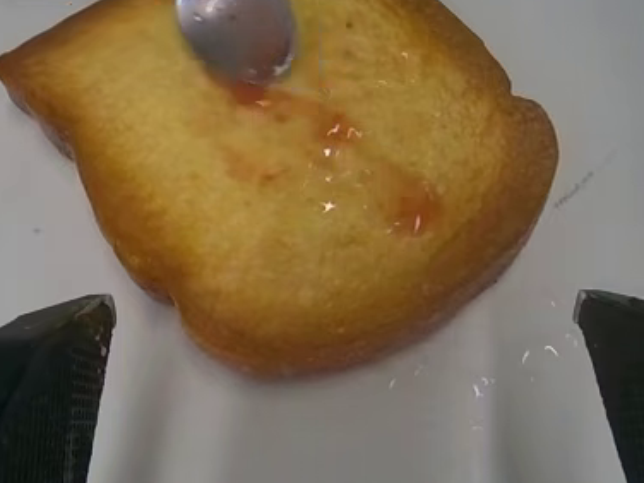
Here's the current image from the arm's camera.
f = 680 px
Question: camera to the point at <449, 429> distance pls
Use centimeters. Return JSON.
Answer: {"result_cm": 14.5}

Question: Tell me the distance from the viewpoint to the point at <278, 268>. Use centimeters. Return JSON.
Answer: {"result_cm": 14.7}

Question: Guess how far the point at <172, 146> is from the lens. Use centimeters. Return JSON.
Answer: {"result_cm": 16.7}

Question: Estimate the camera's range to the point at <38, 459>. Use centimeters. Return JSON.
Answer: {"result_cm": 7.1}

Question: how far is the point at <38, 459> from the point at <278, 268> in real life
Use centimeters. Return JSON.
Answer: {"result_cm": 8.1}

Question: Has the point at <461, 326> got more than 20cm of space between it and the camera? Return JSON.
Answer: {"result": false}

